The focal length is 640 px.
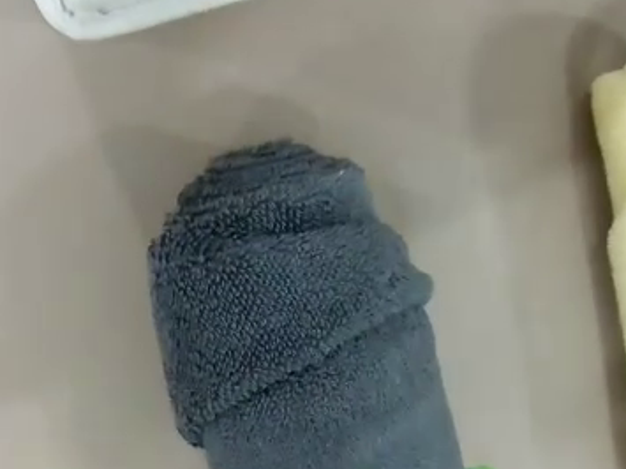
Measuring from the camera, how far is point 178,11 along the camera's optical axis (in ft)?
0.652

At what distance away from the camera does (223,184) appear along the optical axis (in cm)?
18.7

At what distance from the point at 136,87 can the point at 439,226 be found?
121 millimetres

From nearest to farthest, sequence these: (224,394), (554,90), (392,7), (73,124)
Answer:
(224,394)
(73,124)
(392,7)
(554,90)

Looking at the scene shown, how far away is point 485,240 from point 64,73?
0.167 metres

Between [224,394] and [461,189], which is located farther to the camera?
[461,189]

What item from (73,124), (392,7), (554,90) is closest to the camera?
(73,124)

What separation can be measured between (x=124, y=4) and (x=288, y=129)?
2.77 inches

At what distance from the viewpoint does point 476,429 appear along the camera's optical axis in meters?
0.255

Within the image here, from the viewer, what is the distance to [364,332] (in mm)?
168

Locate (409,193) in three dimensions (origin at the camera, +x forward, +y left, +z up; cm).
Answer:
(23.5, -3.6, 1.6)

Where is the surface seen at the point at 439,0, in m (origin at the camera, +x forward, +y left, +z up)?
(0.232, -0.049, 0.090)

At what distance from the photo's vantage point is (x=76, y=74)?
199 mm

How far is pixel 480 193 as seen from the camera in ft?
0.800

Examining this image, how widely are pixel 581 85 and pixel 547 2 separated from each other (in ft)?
0.123

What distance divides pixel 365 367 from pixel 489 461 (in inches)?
4.99

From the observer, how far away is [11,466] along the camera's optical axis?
203 millimetres

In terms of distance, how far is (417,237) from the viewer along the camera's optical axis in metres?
0.237

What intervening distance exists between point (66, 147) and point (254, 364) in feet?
0.324

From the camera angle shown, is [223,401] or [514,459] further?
[514,459]

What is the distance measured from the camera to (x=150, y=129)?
0.207m

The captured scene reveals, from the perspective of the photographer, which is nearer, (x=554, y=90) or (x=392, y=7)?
(x=392, y=7)

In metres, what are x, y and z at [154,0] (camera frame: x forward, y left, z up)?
(0.188, 0.048, 0.074)
